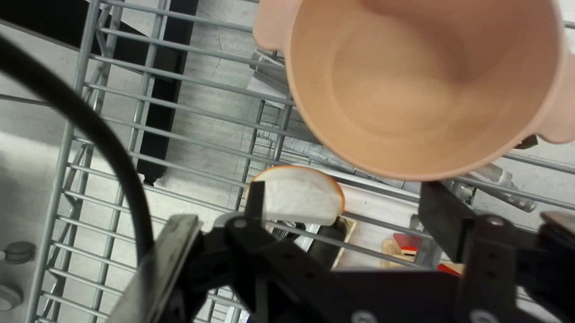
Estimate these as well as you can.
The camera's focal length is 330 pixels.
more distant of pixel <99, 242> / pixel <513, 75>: pixel <99, 242>
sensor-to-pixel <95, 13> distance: 23.0 centimetres
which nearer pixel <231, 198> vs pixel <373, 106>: pixel <373, 106>
